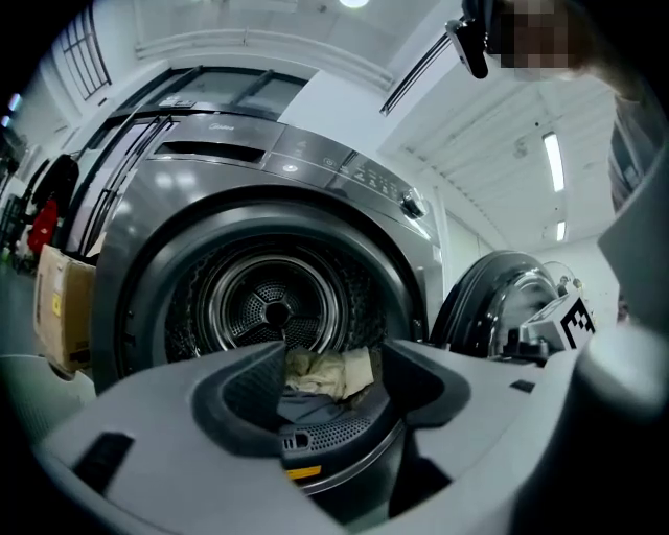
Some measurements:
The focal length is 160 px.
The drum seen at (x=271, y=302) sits 58.4 cm from the camera.
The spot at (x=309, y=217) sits 20.7 cm from the camera.
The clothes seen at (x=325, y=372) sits 39.7 cm from the camera.
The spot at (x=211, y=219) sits 15.3 cm from the camera.
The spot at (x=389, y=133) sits 137.6 cm from the camera.
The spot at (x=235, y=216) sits 16.7 cm from the camera.
